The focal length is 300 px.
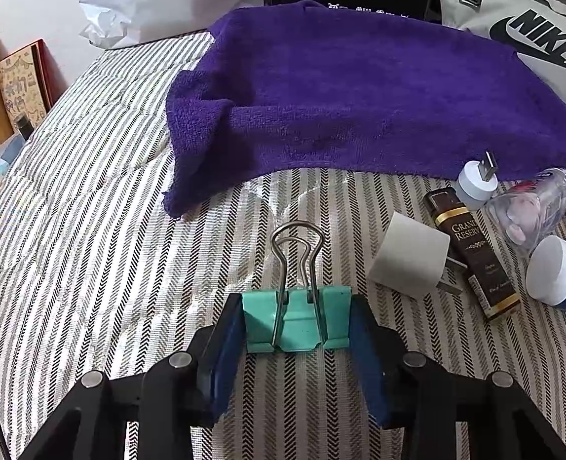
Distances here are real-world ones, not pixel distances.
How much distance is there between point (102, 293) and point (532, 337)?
0.221 metres

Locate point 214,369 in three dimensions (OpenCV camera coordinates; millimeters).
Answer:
(-18, 37, 72)

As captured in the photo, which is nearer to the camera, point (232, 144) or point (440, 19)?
point (232, 144)

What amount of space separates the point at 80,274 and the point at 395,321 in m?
0.160

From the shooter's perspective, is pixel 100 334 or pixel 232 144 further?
pixel 232 144

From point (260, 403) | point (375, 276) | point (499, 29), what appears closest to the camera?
point (260, 403)

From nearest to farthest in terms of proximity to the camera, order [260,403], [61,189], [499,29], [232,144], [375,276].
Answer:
1. [260,403]
2. [375,276]
3. [232,144]
4. [61,189]
5. [499,29]

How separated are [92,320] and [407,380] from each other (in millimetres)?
136

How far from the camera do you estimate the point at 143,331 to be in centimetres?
12.0

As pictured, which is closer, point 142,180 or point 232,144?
point 232,144

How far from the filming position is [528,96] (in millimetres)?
225

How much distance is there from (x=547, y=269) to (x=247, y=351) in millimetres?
152

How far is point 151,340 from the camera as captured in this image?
0.118 m

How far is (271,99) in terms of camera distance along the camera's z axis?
0.203 meters

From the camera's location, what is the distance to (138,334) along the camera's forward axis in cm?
11.9

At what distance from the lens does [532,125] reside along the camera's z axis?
20.7 cm

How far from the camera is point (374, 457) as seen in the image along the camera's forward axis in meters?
0.089

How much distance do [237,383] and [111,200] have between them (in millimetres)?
128

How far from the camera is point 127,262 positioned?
5.50 inches

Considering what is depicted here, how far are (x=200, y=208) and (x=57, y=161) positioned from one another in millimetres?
143

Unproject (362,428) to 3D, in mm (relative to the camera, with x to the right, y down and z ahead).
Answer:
(30, 77, 96)

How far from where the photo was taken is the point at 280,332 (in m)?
0.110

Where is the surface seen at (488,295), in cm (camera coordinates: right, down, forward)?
(9.7, 3.2, 11.7)
